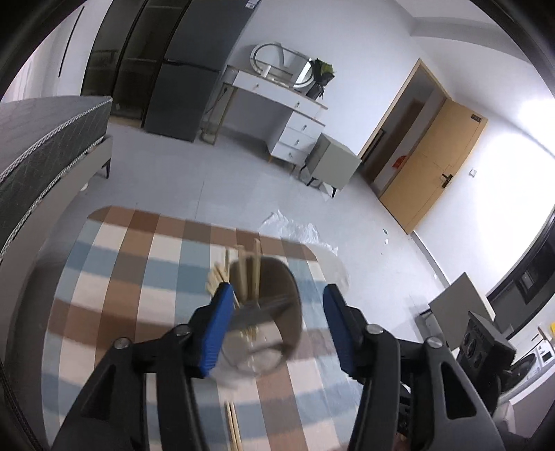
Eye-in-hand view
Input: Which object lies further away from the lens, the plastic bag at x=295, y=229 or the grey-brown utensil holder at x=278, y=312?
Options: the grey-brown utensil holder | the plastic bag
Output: the plastic bag
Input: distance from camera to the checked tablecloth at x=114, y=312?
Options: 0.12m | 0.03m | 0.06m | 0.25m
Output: 0.25m
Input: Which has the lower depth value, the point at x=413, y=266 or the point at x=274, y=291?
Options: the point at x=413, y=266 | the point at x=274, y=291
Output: the point at x=274, y=291
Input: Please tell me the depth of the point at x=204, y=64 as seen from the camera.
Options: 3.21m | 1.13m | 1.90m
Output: 1.13m
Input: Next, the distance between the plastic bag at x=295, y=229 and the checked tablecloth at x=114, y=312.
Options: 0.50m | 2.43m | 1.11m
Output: 1.11m
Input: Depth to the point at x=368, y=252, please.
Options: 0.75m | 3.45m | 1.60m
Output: 1.60m
